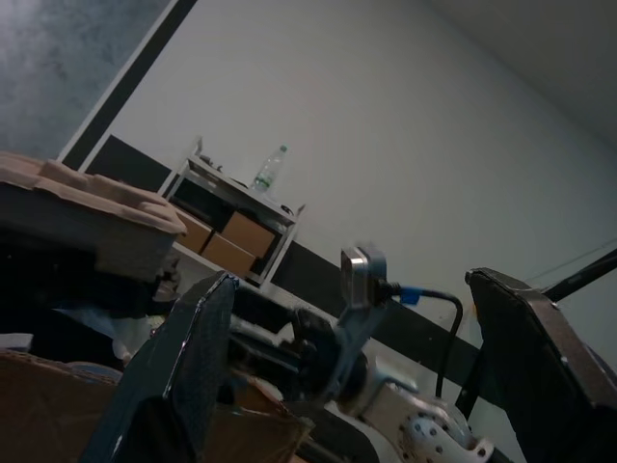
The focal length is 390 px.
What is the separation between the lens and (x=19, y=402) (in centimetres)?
19.3

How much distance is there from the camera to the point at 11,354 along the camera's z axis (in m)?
0.192

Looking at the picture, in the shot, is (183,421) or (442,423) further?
(442,423)

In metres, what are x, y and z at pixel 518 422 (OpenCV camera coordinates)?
(0.043, 0.041, 0.081)

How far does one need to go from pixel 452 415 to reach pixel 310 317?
0.140 meters

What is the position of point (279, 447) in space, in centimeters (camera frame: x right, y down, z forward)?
(-2.7, 16.4, 29.2)

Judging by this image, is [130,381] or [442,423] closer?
[130,381]

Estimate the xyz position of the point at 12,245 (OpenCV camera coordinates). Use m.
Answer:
(-0.222, 0.011, 0.281)

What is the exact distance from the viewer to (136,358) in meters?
0.072

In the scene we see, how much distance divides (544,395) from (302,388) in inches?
10.16

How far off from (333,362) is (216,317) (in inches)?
9.35

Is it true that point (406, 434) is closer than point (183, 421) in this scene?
No

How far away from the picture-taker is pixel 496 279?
9.1 cm

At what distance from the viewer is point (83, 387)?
20.5 cm

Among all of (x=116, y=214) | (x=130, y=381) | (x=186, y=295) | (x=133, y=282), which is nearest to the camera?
(x=130, y=381)

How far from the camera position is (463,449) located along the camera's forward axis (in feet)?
0.966

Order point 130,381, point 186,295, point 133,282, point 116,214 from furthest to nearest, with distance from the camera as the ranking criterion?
point 133,282
point 116,214
point 186,295
point 130,381

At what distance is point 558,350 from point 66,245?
31.1 cm

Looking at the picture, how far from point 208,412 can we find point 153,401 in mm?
19

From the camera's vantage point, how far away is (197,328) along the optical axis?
7.9 centimetres

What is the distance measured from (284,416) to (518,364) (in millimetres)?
256

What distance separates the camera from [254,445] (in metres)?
0.278

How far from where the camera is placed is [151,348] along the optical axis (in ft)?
0.238
